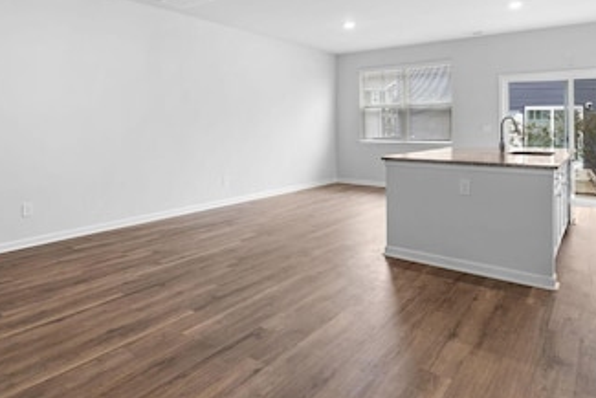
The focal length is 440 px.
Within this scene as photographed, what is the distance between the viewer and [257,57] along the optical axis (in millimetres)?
6465

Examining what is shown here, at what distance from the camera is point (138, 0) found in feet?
15.1

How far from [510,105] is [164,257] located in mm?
5730

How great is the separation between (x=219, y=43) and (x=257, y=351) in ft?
15.2

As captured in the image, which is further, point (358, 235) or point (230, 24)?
point (230, 24)

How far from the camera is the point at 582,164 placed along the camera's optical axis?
6522mm

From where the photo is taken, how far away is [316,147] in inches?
317

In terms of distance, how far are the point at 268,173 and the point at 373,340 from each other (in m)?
4.75

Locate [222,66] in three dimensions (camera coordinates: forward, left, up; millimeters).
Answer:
(5901, 1082, 1889)

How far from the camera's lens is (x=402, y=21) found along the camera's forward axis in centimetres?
579

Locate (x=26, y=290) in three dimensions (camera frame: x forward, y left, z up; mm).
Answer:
(2999, 1871, -604)

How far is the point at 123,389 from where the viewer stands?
1979 millimetres

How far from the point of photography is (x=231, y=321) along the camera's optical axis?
2.62 meters

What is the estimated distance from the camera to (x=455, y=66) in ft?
23.4

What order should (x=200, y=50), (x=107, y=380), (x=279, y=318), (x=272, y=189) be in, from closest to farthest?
(x=107, y=380) → (x=279, y=318) → (x=200, y=50) → (x=272, y=189)

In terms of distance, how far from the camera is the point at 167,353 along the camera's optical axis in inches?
89.8

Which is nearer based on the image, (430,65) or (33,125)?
(33,125)

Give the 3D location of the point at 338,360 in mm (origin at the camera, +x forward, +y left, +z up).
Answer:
(2247, -176, -739)

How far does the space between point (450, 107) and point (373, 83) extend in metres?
1.53

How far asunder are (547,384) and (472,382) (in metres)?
0.32

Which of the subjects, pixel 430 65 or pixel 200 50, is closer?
pixel 200 50

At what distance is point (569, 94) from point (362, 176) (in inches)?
138

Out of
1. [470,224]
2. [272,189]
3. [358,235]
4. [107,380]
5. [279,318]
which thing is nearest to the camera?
[107,380]
